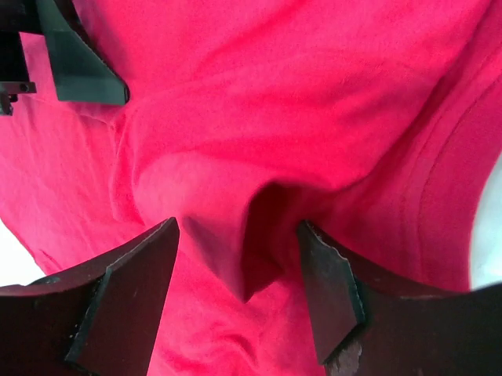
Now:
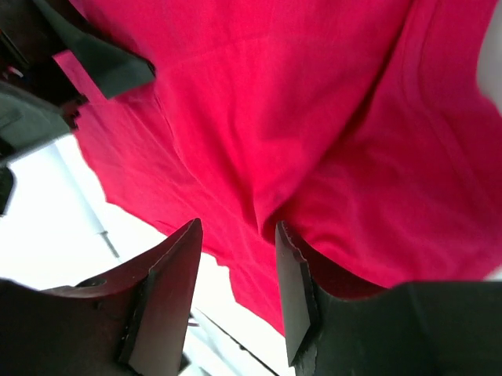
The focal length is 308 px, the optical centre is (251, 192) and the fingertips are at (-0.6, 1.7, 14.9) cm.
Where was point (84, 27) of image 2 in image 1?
[73, 23]
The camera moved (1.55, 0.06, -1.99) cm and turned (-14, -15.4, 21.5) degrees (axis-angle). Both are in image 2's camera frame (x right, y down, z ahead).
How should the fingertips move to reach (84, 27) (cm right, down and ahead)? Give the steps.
In image 1: (73, 23)
Lens distortion: small, but the parallax is too slight for a reliable depth
Depth ≈ 24.8 cm
Right of the camera ≈ -13.6 cm
Down from the camera ≈ -13.6 cm
Offset = (right, down, depth) - fingertips = (-13.6, -13.6, 24.8) - (-0.6, 1.7, 14.9) = (-13.0, -15.3, 9.9) cm
Between the fingers? no
